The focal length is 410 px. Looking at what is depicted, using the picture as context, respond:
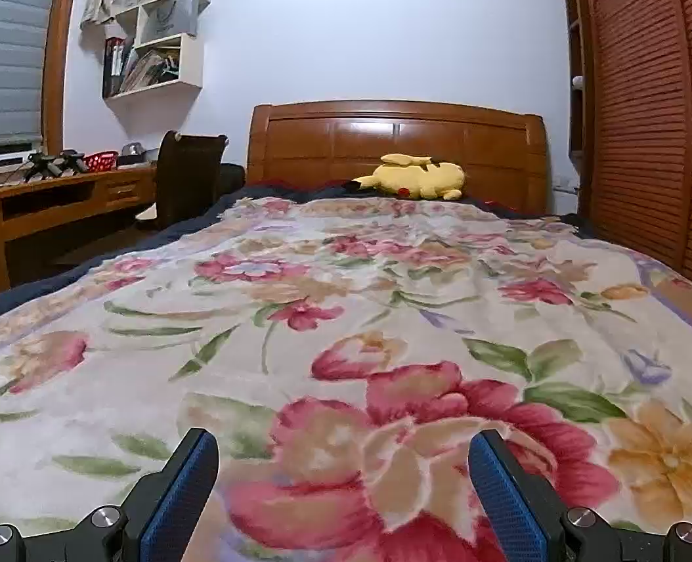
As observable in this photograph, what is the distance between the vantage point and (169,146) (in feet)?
3.923

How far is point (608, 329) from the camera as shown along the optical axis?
1.465ft

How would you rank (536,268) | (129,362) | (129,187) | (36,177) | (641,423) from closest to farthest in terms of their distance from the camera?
1. (641,423)
2. (129,362)
3. (536,268)
4. (36,177)
5. (129,187)

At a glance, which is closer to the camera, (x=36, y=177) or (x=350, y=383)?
(x=350, y=383)

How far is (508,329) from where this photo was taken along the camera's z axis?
0.451 meters

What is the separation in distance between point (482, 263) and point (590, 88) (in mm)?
1146

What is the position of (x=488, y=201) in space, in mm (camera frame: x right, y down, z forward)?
(604, -346, 1655)

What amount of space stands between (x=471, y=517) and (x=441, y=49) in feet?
6.561

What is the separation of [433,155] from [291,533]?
1.747 metres

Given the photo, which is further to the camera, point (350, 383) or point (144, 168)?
point (144, 168)

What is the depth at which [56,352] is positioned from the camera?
374 millimetres

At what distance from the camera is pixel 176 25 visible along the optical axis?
5.396ft

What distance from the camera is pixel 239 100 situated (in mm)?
1899

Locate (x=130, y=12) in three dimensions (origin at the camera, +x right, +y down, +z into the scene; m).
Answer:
(-1.129, -1.483, 1.616)

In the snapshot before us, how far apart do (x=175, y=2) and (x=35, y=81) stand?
787 millimetres

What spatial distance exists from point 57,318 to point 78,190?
3.730 ft

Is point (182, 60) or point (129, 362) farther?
point (182, 60)

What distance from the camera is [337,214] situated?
4.686 feet

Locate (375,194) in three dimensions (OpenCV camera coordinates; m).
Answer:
(0.118, -0.346, 1.602)

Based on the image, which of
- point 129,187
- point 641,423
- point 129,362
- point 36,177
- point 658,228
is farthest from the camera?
point 129,187

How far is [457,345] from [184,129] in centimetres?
205.5

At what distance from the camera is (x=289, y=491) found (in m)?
0.206

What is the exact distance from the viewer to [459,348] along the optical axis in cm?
39.8
